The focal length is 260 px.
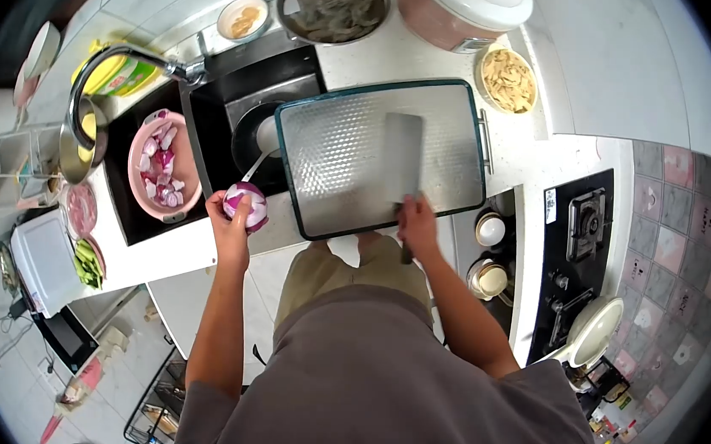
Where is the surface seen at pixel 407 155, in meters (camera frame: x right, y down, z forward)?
(0.099, -0.128, 0.486)

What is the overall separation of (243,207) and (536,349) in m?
1.495

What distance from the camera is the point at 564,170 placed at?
567mm

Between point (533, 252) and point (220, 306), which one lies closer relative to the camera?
point (220, 306)

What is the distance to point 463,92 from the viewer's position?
47.8 centimetres

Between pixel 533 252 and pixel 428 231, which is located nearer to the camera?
pixel 428 231

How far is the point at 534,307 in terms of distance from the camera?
677mm

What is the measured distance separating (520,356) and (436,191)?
29.64 inches

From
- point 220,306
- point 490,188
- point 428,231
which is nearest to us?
point 220,306

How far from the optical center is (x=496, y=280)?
119.7 centimetres

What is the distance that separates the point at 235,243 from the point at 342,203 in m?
0.233

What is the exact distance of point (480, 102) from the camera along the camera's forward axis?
0.509 metres

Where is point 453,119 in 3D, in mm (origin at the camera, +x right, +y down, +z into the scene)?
(208, -218, 495)

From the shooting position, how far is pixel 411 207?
479 mm

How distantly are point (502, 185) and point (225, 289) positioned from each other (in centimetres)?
62.2

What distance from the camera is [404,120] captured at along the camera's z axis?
469 mm

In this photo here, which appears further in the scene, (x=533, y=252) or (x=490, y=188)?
(x=533, y=252)

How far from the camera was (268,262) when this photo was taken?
1.391 m

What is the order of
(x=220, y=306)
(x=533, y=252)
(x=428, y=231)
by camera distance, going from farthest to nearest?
(x=533, y=252)
(x=428, y=231)
(x=220, y=306)

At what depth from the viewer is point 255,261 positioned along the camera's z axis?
4.548 feet

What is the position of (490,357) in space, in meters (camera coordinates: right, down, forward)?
(0.204, 0.203, 0.317)

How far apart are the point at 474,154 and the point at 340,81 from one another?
326mm

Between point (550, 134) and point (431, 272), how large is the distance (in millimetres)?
458
